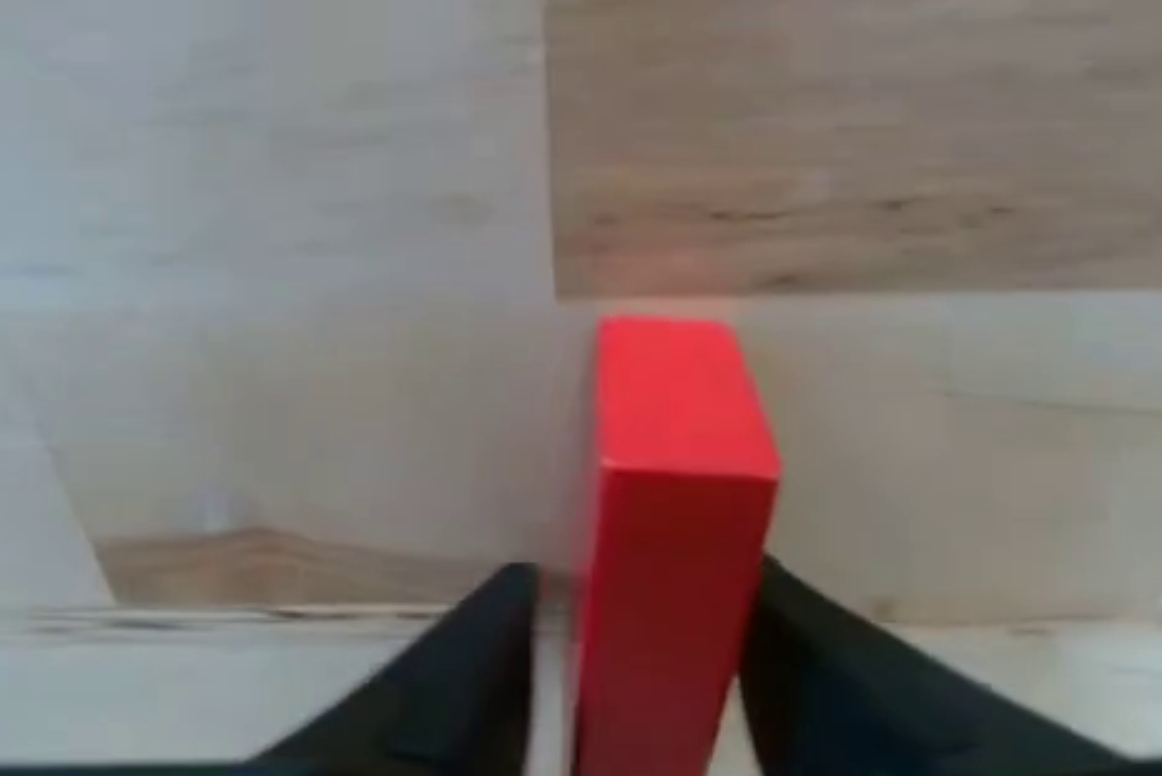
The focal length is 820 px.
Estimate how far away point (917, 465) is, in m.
0.10
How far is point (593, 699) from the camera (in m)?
0.08
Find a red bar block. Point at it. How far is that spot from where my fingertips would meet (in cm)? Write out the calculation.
Where the fingertips would meet: at (643, 594), depth ≈ 10.9 cm
Red bar block: at (681, 423), depth ≈ 7.2 cm
Forward = object depth - fingertip depth = 7.2 - 10.9 = -3.7 cm
Right of the fingertips ≈ 0.0 cm
Down from the fingertips ≈ -2.1 cm
Distance = sqrt(forward^2 + right^2 + down^2) = sqrt((-3.7)^2 + 0.0^2 + (-2.1)^2) = 4.3 cm
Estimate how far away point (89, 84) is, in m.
0.08
